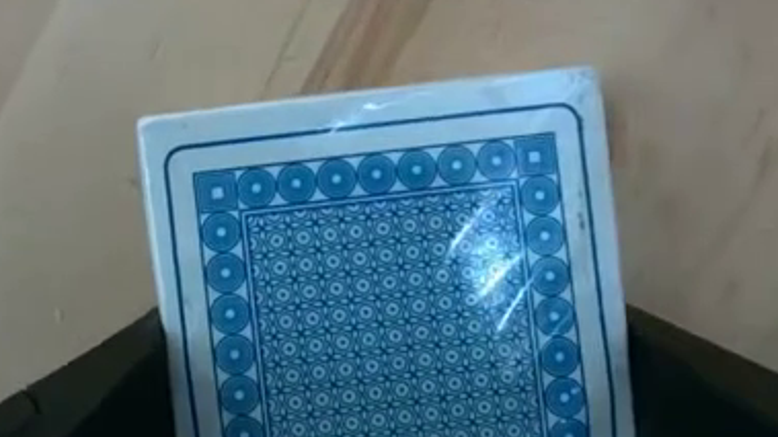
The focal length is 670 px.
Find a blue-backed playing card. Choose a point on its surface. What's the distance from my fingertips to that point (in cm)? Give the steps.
Where the fingertips would meet: pixel (398, 331), depth ≈ 11.0 cm
Blue-backed playing card: pixel (382, 220), depth ≈ 9.0 cm
Forward = object depth − fingertip depth = 9.0 − 11.0 = -2.0 cm
Right of the fingertips ≈ -0.4 cm
Down from the fingertips ≈ -1.8 cm
Straight-line distance = √(forward² + right² + down²) = √((-2.0)² + (-0.4)² + (-1.8)²) = 2.7 cm
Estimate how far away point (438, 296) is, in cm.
9.0
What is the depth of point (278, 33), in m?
0.108
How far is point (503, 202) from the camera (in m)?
0.090
